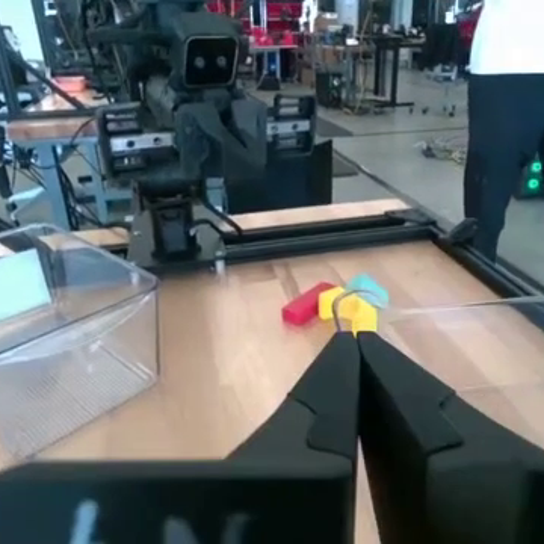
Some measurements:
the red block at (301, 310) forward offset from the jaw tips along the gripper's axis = 377 millimetres
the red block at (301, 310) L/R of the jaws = Left
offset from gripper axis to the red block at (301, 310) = 25 millimetres to the left, 172 millimetres down
